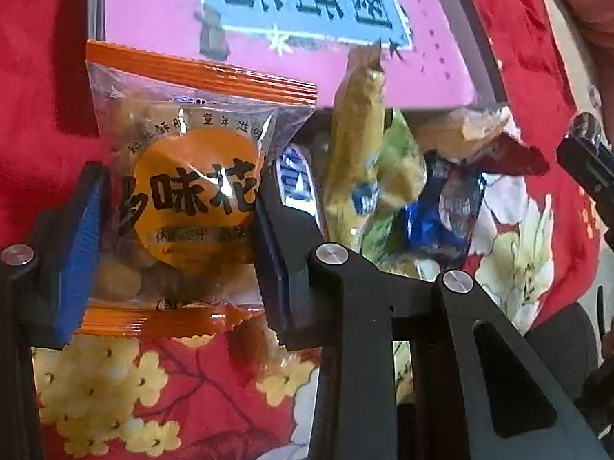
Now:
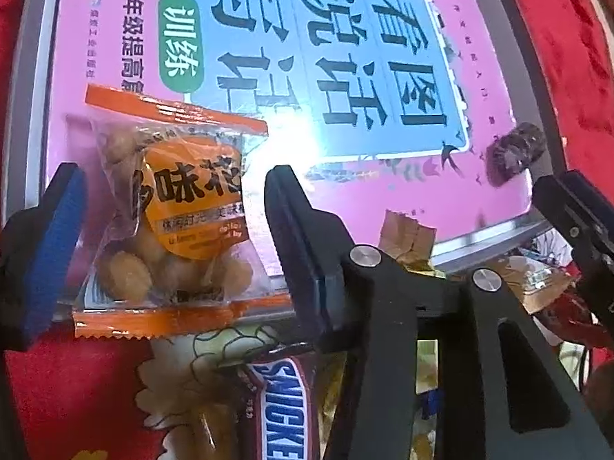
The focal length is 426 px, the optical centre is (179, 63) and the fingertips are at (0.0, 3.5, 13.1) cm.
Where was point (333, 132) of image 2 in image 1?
[304, 18]
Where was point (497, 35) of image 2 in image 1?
out of view
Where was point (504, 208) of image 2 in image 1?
[447, 94]
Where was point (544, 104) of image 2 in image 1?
[478, 32]
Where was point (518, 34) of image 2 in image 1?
out of view
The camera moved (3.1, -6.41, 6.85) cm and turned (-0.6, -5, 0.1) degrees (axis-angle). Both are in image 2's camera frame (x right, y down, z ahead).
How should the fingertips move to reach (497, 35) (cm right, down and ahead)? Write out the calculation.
In image 1: out of view, so can't triangulate
Depth by eye ≈ 24.2 cm
Right of the camera ≈ 22.8 cm
Down from the camera ≈ -2.0 cm
Offset = (right, down, depth) - fingertips = (22.8, -2.0, 24.2) - (0.0, 3.5, 13.1) = (22.8, -5.5, 11.1) cm
If I closed now, would that point be between the fingertips? no
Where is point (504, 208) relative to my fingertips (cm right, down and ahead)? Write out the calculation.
In image 1: (447, 94)
Lens distortion: too large to triangulate
Depth by eye ≈ 18.9 cm
Right of the camera ≈ 19.5 cm
Down from the camera ≈ 8.7 cm
Offset = (right, down, depth) - fingertips = (19.5, 8.7, 18.9) - (0.0, 3.5, 13.1) = (19.5, 5.2, 5.8) cm
If I closed now, would that point be between the fingertips? no
